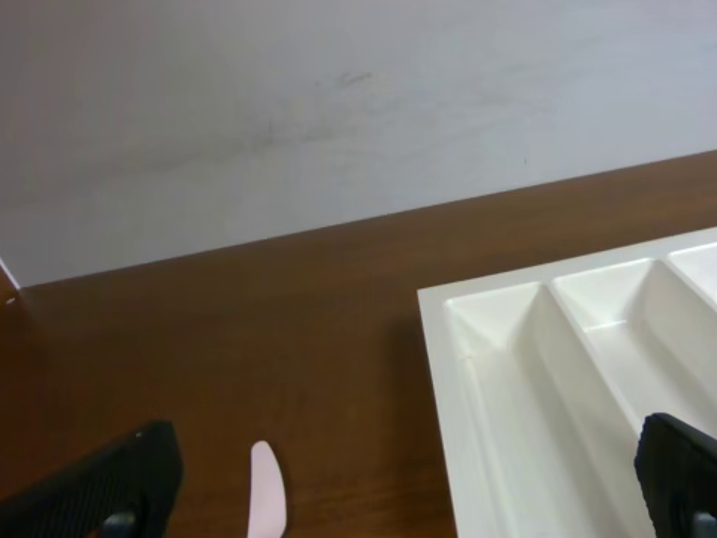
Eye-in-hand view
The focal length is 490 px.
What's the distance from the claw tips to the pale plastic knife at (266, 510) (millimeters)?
230 mm
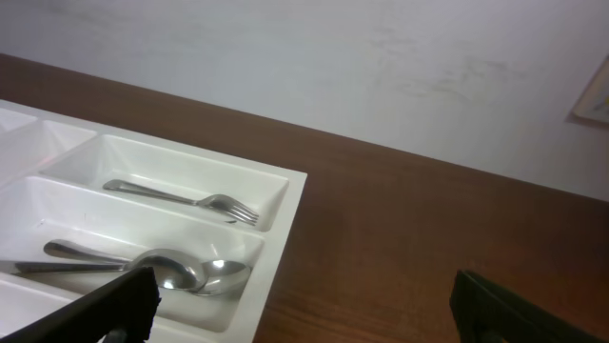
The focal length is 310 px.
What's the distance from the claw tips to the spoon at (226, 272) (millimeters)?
213 mm
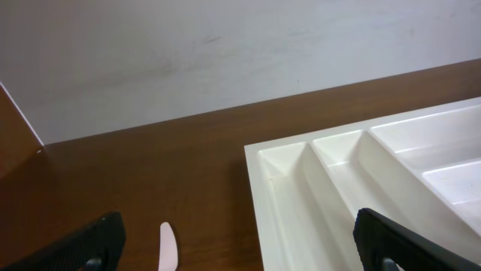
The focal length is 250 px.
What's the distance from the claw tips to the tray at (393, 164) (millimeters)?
260 mm
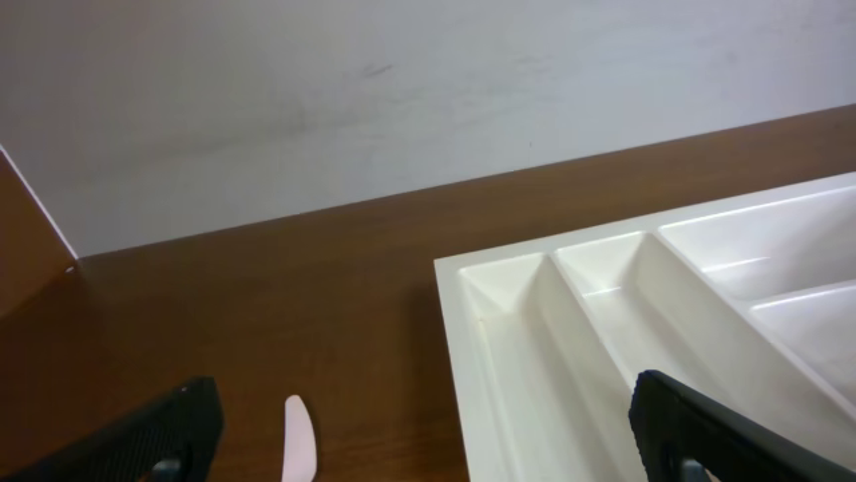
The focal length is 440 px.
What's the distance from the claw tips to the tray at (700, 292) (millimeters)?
259 mm
